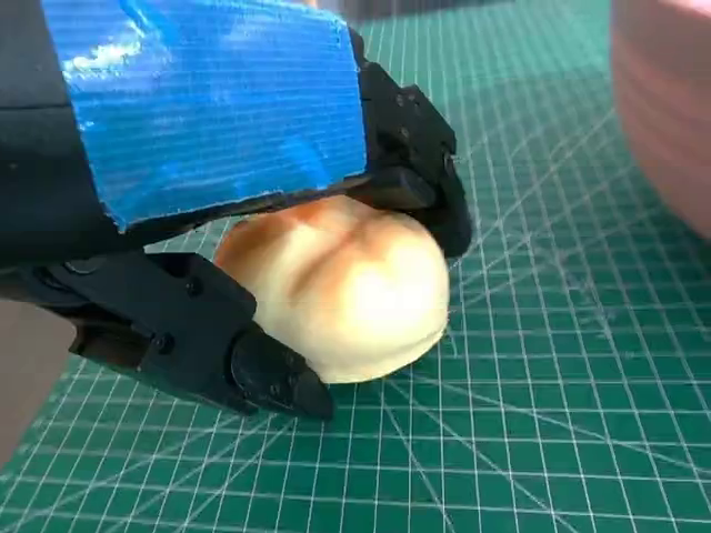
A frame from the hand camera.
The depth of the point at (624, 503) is 112 mm.
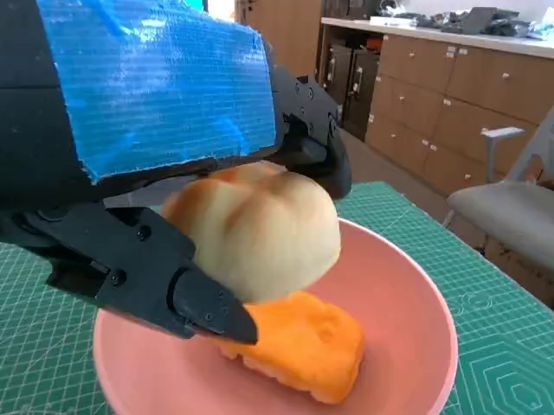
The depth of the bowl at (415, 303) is 220 mm.
